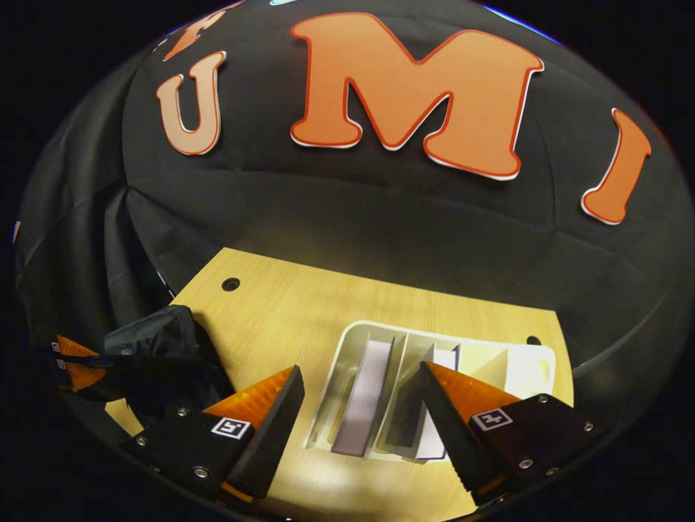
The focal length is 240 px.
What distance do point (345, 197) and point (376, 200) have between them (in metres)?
0.058

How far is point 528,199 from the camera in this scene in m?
0.293

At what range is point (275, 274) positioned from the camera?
59.9cm

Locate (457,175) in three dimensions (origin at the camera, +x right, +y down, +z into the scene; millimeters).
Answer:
(170, -152, 312)

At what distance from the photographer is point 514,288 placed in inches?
18.75

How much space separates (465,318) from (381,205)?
378mm

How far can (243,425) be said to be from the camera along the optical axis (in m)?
0.065

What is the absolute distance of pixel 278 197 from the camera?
1.497ft

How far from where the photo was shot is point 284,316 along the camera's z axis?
1.612 feet

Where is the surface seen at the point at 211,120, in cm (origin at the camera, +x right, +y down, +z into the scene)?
(-27.7, -32.3, 32.5)

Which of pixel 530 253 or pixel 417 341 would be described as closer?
pixel 417 341

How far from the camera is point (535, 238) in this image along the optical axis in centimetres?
34.6

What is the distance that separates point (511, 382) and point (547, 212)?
1.077 ft

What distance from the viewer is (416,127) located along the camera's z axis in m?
0.269

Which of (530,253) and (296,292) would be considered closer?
(530,253)

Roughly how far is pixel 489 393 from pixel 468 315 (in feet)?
1.645

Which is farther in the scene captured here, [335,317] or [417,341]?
[335,317]
